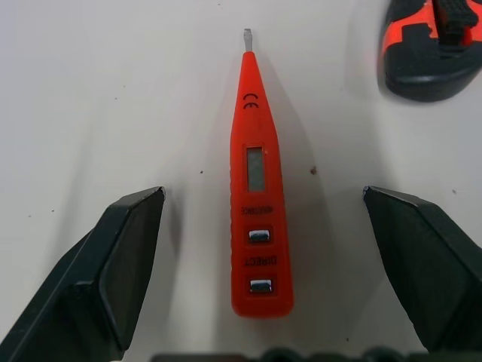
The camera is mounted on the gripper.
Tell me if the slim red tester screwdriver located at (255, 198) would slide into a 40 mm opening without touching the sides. yep
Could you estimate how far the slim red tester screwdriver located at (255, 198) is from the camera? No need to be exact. Roughly 86 mm from the viewpoint.
